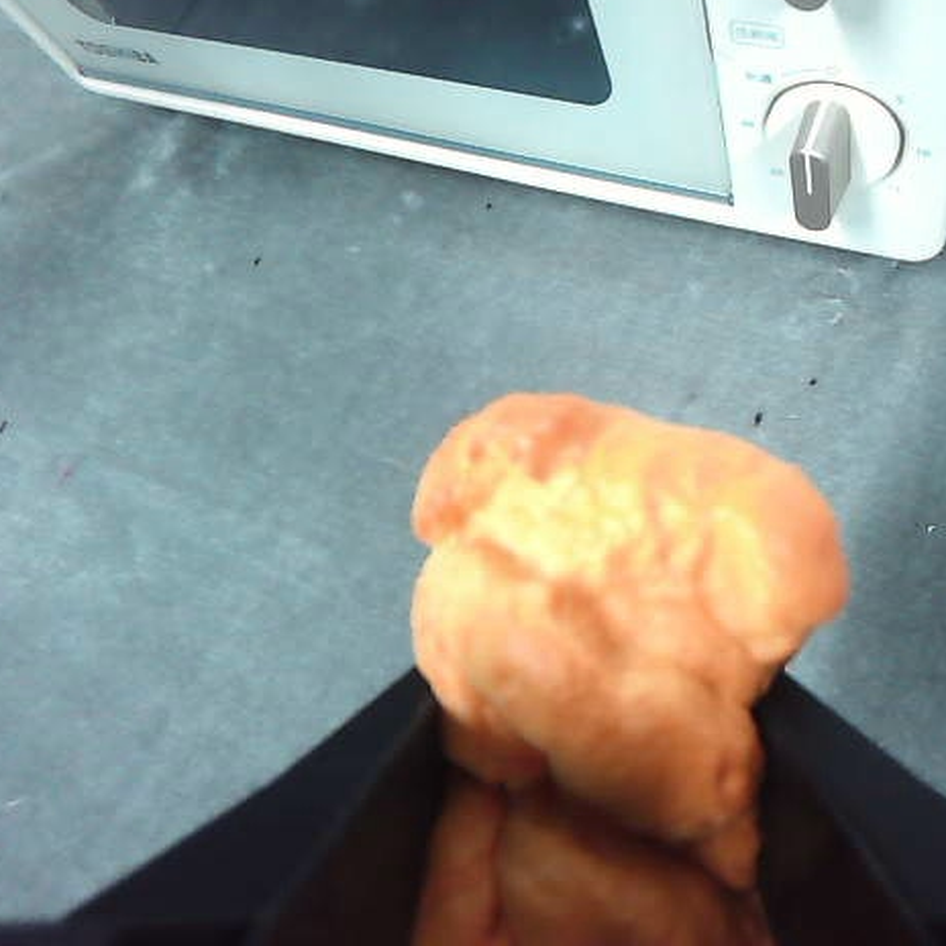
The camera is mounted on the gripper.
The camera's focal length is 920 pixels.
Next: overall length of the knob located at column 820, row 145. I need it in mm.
Somewhere around 33 mm.
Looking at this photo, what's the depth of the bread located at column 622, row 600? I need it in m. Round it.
Maybe 0.10 m.
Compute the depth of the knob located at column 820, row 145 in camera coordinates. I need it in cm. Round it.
Somewhere near 22 cm.
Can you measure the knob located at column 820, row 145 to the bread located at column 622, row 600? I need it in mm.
Estimated: 161 mm.
